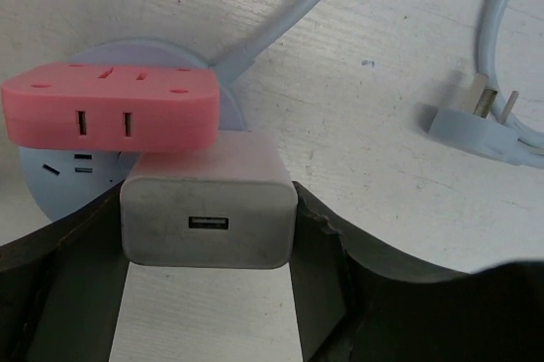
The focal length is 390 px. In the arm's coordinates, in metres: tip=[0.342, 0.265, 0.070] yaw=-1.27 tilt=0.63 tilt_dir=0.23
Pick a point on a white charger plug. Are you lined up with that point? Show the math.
White charger plug: pixel (209, 235)
Going straight down, the gripper lands at: (211, 190)
Offset right in the image ~ -0.001 m
Offset up in the image ~ -0.003 m
Image right, in the arm's axes = (cos(yaw), sin(yaw)) = (cos(-1.27), sin(-1.27)) = (0.296, -0.955)
Image up, in the arm's axes = (-sin(yaw), cos(yaw)) = (0.955, 0.296)
Move = offset right * image right + offset up * image up = -0.001 * (0.296, -0.955) + (-0.003) * (0.955, 0.296) = (-0.003, 0.000) m
Target = tip + move = (0.342, 0.265) + (-0.003, 0.000) = (0.339, 0.265) m
Length of the move = sqrt((-0.003)**2 + 0.000**2) = 0.003 m
Lined up (within 0.02 m)? 0.003 < 0.02, so yes
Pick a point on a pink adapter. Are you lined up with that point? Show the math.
Pink adapter: pixel (110, 102)
Going straight down, the gripper lands at: (211, 190)
Offset right in the image ~ -0.029 m
Offset up in the image ~ 0.039 m
Image right, in the arm's axes = (cos(yaw), sin(yaw)) = (cos(-1.27), sin(-1.27)) = (0.296, -0.955)
Image up, in the arm's axes = (-sin(yaw), cos(yaw)) = (0.955, 0.296)
Move = offset right * image right + offset up * image up = -0.029 * (0.296, -0.955) + 0.039 * (0.955, 0.296) = (0.029, 0.039) m
Target = tip + move = (0.342, 0.265) + (0.029, 0.039) = (0.371, 0.304) m
Length of the move = sqrt(0.029**2 + 0.039**2) = 0.049 m
Lined up (within 0.02 m)? 0.049 >= 0.02, so no
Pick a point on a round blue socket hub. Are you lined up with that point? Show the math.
Round blue socket hub: pixel (60, 176)
Going straight down, the gripper lands at: (211, 190)
Offset right in the image ~ -0.067 m
Offset up in the image ~ -0.002 m
Image right, in the arm's axes = (cos(yaw), sin(yaw)) = (cos(-1.27), sin(-1.27)) = (0.296, -0.955)
Image up, in the arm's axes = (-sin(yaw), cos(yaw)) = (0.955, 0.296)
Move = offset right * image right + offset up * image up = -0.067 * (0.296, -0.955) + (-0.002) * (0.955, 0.296) = (-0.022, 0.063) m
Target = tip + move = (0.342, 0.265) + (-0.022, 0.063) = (0.320, 0.328) m
Length of the move = sqrt((-0.022)**2 + 0.063**2) = 0.067 m
Lined up (within 0.02 m)? 0.067 >= 0.02, so no
